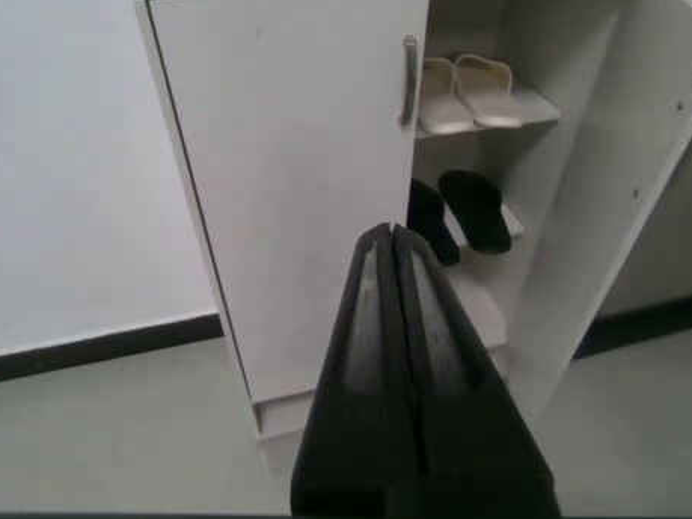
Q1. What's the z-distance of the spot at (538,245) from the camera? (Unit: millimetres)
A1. About 666 millimetres

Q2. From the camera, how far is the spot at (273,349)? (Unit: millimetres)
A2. About 625 millimetres

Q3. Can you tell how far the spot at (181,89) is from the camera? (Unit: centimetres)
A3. About 37.3 centimetres

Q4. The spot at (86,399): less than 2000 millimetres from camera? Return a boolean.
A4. True

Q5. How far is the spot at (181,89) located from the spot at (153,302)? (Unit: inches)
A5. About 22.1 inches

